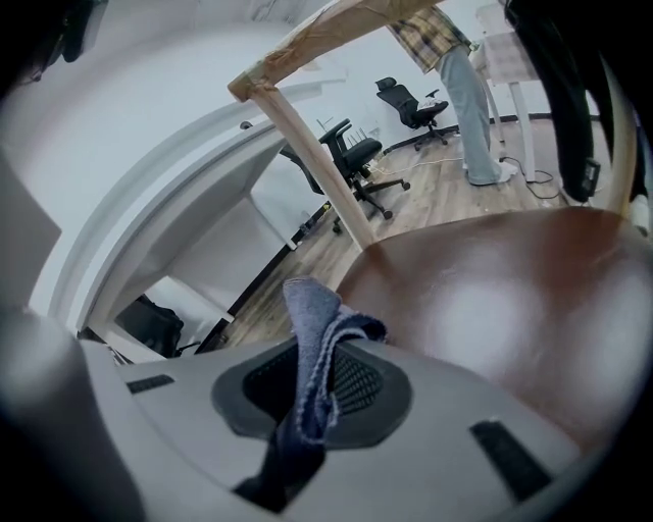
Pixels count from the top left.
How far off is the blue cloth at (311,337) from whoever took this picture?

roughly 8.5 centimeters

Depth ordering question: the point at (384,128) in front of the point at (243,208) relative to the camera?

no

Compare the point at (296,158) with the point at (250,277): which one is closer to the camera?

the point at (296,158)

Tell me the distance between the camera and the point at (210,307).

roughly 111.1 centimeters

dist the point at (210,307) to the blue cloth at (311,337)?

roughly 140.4 centimeters

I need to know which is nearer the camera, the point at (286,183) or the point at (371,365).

the point at (371,365)

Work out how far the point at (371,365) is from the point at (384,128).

roughly 307.9 centimeters

